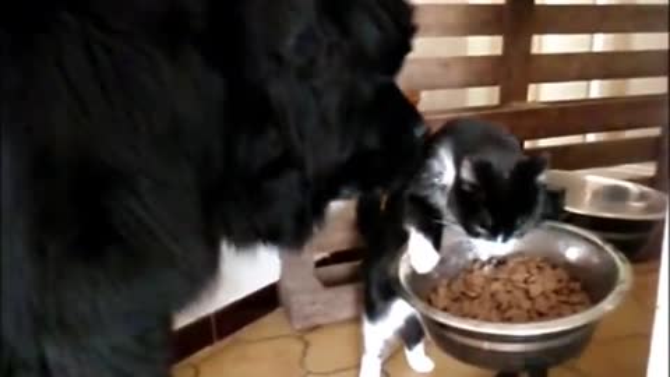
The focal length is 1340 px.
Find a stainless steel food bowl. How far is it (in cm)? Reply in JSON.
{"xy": [524, 337], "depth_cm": 148.0}
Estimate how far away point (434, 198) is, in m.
1.709
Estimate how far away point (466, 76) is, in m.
1.889
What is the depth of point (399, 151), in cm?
153.5
